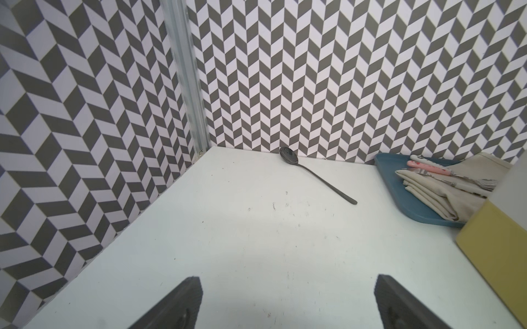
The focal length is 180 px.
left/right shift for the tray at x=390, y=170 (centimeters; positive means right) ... +23.9
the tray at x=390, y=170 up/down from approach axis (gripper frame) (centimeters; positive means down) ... +8.1
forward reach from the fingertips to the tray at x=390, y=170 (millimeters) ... 299
